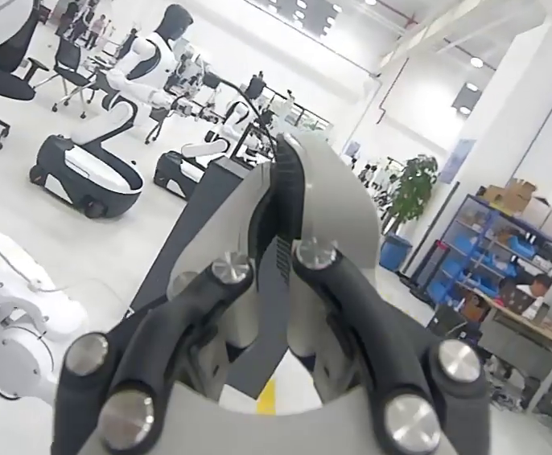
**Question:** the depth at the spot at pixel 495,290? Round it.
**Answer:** around 517 centimeters

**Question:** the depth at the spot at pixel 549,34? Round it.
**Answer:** around 408 centimeters

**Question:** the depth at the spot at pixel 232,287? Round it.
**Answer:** around 9 centimeters

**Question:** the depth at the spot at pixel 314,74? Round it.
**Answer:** around 732 centimeters

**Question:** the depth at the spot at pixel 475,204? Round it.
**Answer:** around 528 centimeters

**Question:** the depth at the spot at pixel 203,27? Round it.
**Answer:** around 682 centimeters

